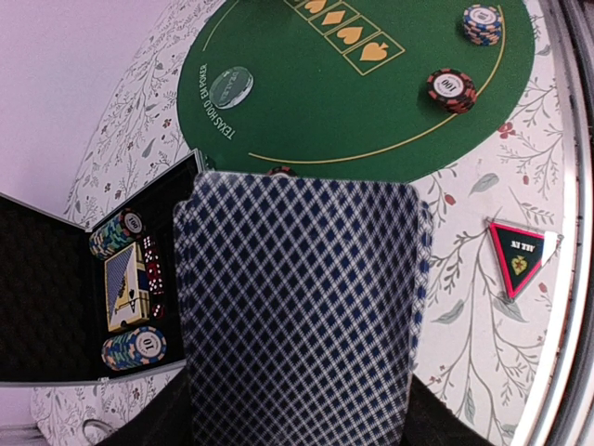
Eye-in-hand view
Taking 100 millimetres as the threshold, is the spot at pixel [567, 253] beyond it from the camera?
yep
Quick one: depth of the deck at [297, 317]? Roughly is fine.
about 68 millimetres
How far is the spot at pixel [305, 375] away from the deck at [297, 317]? Roughly is fine.
about 15 millimetres
distance camera the spot at pixel [350, 150]
Roughly is fine.
about 280 millimetres
